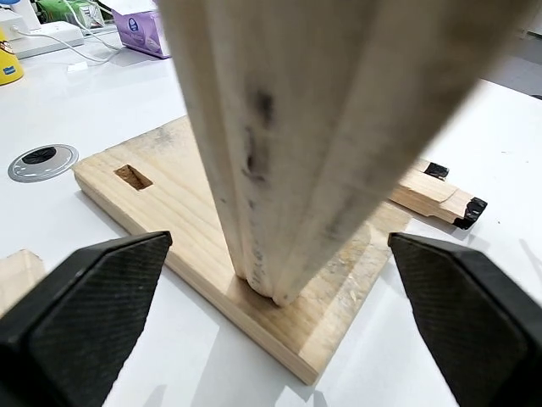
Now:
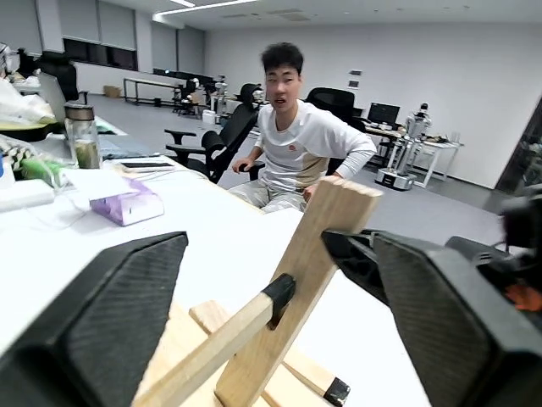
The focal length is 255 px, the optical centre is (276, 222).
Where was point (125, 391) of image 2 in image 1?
on the gripper
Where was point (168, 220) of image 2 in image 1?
hidden
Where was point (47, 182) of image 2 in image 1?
[70, 22]
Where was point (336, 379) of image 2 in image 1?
[433, 164]
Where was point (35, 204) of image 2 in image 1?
[66, 46]
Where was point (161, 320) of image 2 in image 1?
on the gripper
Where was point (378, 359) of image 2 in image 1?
[476, 157]
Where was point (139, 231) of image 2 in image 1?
hidden
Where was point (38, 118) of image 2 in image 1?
out of view
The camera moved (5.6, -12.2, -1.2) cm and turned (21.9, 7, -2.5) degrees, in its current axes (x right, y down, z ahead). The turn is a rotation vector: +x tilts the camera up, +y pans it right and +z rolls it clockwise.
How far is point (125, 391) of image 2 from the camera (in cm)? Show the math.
In image 1: it moves with the camera, so can't triangulate
Depth ≈ 6.1 cm
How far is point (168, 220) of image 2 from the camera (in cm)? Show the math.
In image 1: hidden, so can't triangulate
Depth ≈ 57.0 cm
